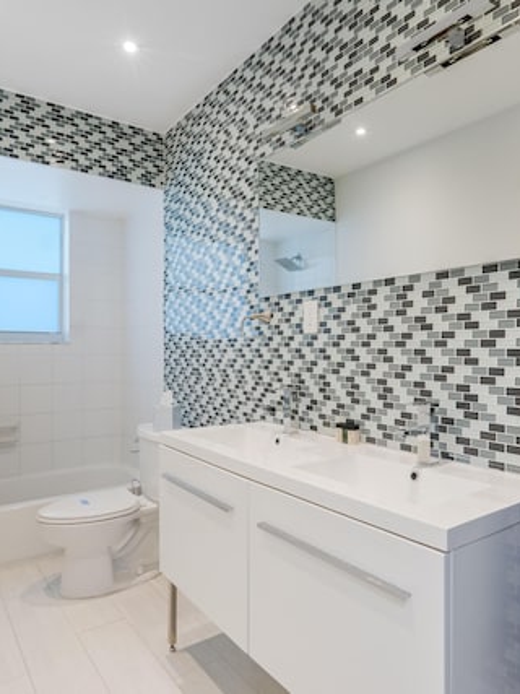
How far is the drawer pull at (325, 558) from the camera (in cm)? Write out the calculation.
Endpoints: (257, 523), (409, 598)
Actual span ~ 39.2 cm
Span in the image = sqrt((409 - 257)**2 + (598 - 523)**2) = 169 px
Focal length ~ 510 px
Depth = focal length * actual span / span in the image = 510 * 39.2 / 169 = 118.3 cm
